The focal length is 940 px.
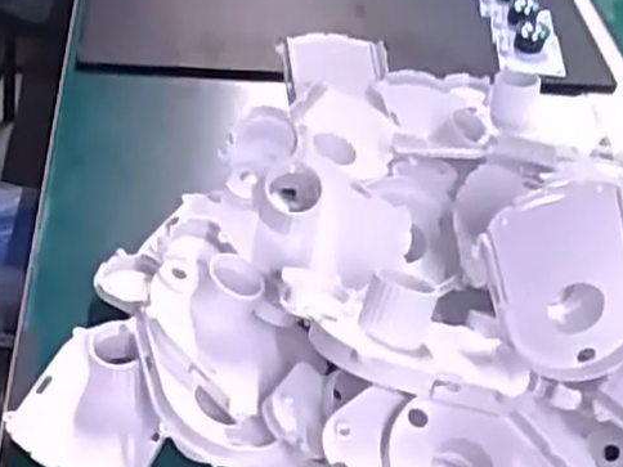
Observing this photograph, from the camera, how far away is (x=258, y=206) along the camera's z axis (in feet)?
1.43

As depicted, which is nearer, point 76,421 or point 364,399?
point 364,399

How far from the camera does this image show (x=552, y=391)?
1.325ft

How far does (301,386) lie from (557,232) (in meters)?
0.12

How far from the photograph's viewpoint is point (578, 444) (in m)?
0.42

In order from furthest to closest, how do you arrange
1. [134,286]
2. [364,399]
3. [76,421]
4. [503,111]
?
[503,111] > [134,286] > [76,421] > [364,399]

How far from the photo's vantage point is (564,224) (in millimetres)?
387

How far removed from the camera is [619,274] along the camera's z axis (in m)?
0.40

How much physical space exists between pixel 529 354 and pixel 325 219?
10.5 centimetres

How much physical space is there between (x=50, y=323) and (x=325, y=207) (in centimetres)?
15.0

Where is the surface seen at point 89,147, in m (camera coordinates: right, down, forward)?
(-0.130, -0.051, 0.541)

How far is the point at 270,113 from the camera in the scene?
449 mm

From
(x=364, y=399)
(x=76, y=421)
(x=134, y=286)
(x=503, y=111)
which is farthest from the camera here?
(x=503, y=111)

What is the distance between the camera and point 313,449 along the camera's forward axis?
37.8cm

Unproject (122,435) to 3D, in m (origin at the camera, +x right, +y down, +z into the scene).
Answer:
(-0.084, 0.090, 0.410)

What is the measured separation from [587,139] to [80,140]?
30.1 centimetres

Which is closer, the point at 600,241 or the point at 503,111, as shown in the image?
the point at 600,241

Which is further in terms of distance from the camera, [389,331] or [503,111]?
[503,111]

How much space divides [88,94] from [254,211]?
20.2 cm

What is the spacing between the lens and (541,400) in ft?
1.33

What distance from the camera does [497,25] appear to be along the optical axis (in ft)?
2.19

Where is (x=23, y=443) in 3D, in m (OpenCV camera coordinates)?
(-0.125, 0.091, 0.397)
